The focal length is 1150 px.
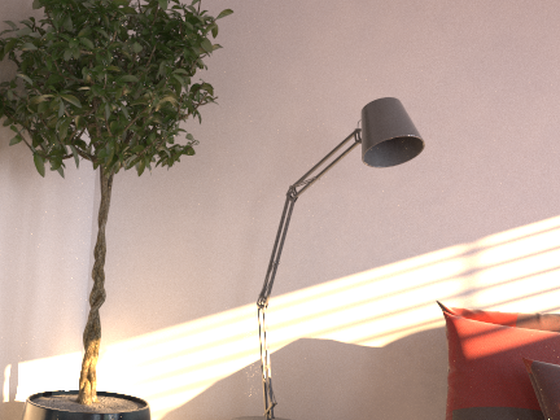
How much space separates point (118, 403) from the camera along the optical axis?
12.8 feet

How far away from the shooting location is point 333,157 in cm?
416

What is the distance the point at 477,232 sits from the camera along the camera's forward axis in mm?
3967

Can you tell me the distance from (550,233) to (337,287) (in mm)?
783

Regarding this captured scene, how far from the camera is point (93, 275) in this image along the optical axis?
385 cm

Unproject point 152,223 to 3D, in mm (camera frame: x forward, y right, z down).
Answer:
(4418, -489, 54)

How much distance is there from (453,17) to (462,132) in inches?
15.8

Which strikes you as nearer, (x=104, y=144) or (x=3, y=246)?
(x=104, y=144)

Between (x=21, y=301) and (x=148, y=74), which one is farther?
(x=21, y=301)

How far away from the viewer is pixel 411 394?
4.04 meters

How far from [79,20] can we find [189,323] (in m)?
1.34

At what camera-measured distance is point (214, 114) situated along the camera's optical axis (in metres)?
4.33

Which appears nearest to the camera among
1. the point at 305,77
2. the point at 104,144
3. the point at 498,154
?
the point at 104,144

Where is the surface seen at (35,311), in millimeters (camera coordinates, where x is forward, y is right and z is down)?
(4184, -888, 372)

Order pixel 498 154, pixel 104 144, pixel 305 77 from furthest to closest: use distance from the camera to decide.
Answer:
1. pixel 305 77
2. pixel 498 154
3. pixel 104 144

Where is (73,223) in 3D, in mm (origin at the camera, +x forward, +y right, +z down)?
(4383, -785, 54)

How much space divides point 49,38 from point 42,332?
1262 mm

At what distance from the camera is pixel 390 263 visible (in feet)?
13.4

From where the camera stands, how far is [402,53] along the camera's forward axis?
13.4 ft

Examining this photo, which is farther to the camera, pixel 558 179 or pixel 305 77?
pixel 305 77

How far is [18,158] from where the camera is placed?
402cm

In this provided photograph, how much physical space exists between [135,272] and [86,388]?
695 mm

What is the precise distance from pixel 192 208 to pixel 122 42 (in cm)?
70
